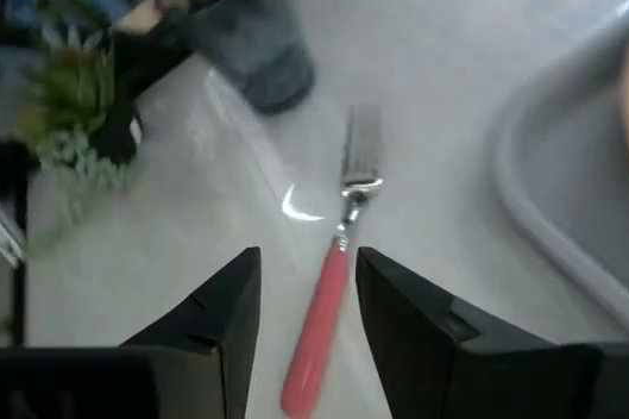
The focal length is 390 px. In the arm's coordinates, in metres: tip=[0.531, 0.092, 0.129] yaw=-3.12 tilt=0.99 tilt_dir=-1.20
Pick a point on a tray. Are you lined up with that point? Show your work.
Tray: pixel (583, 206)
Going straight down, the gripper lands at: (413, 351)
Error right in the picture ≈ 0.099 m
Error up in the picture ≈ 0.065 m
Picture right, in the arm's axes = (cos(yaw), sin(yaw)) = (cos(-3.12), sin(-3.12)) = (-1.000, -0.022)
Picture up, in the arm's axes = (-sin(yaw), cos(yaw)) = (0.022, -1.000)
Move = error right · picture right + error up · picture up = 0.099 · (-1.000, -0.022) + 0.065 · (0.022, -1.000) = (-0.098, -0.067) m
Target = tip + move = (0.531, 0.092) + (-0.098, -0.067) = (0.433, 0.025) m
Length of the move = √((-0.098)² + (-0.067)²) = 0.119 m
Lined up (within 0.02 m)? 0.119 ≥ 0.02, so no
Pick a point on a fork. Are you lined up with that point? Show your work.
Fork: pixel (360, 179)
Going straight down, the gripper lands at: (413, 351)
Error right in the picture ≈ -0.016 m
Error up in the picture ≈ 0.114 m
Picture right, in the arm's axes = (cos(yaw), sin(yaw)) = (cos(-3.12), sin(-3.12)) = (-1.000, -0.022)
Picture up, in the arm's axes = (-sin(yaw), cos(yaw)) = (0.022, -1.000)
Move = error right · picture right + error up · picture up = -0.016 · (-1.000, -0.022) + 0.114 · (0.022, -1.000) = (0.019, -0.114) m
Target = tip + move = (0.531, 0.092) + (0.019, -0.114) = (0.550, -0.022) m
Length of the move = √(0.019² + (-0.114)²) = 0.116 m
Lined up (within 0.02 m)? 0.116 ≥ 0.02, so no
